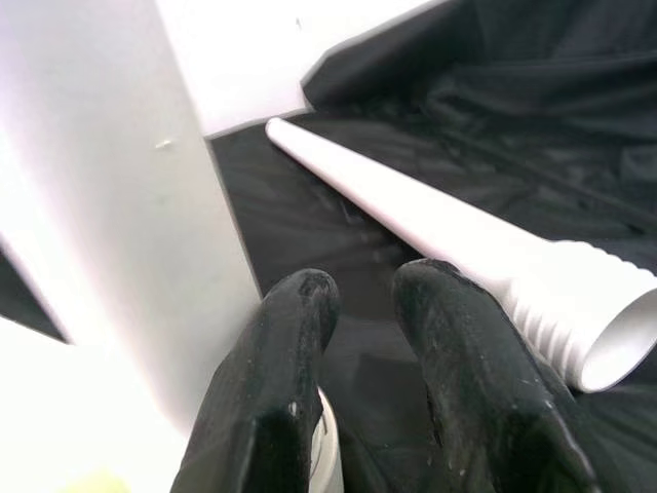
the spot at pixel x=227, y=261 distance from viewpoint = 8.0 centimeters.
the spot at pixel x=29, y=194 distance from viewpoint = 6.0 centimeters.
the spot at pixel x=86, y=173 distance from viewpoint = 6.1 centimeters.
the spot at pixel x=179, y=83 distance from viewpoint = 7.0 centimeters.
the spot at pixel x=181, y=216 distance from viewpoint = 7.1 centimeters.
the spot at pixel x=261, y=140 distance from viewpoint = 53.7 centimeters.
